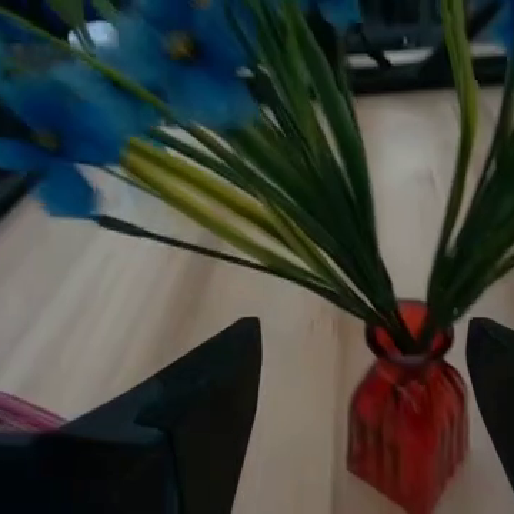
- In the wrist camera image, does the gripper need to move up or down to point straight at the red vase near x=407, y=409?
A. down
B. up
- A. down
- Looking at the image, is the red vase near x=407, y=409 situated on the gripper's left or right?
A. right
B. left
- A. right
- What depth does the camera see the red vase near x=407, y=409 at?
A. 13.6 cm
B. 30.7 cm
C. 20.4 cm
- C. 20.4 cm
